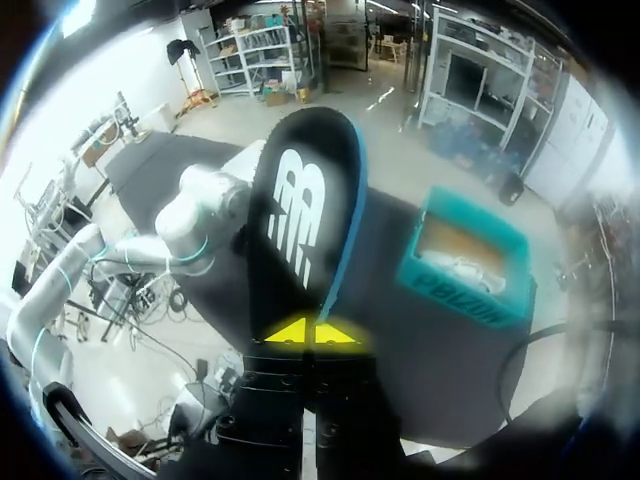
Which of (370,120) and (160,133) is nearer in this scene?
(160,133)

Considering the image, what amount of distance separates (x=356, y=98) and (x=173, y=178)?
3.17 meters

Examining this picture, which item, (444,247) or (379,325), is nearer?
(379,325)

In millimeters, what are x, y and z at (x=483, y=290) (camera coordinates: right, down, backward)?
(485, 136, -447)

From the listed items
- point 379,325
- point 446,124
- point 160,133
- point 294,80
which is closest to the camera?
point 379,325

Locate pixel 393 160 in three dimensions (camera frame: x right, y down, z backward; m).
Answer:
(0.837, -0.861, -1.984)

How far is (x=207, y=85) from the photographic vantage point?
3.49 metres

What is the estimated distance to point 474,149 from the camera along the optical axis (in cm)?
162.4

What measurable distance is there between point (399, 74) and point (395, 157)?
393.6cm

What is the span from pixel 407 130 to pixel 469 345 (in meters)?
2.65

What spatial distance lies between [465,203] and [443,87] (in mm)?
2330

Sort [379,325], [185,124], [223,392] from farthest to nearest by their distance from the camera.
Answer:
[185,124]
[223,392]
[379,325]

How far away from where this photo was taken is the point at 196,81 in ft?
10.50

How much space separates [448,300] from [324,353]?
55.2 cm

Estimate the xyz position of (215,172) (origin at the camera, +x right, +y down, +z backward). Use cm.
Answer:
(-21.8, -15.6, -41.7)

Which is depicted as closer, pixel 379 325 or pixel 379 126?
pixel 379 325

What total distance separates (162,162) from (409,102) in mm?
3220

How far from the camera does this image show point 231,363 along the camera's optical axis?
1.05 meters

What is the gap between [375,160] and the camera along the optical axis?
2007mm

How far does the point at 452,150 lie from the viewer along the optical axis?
1815mm

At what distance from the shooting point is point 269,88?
270.6 centimetres

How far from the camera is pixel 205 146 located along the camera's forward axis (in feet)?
3.58

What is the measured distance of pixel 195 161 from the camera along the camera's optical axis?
3.321 feet
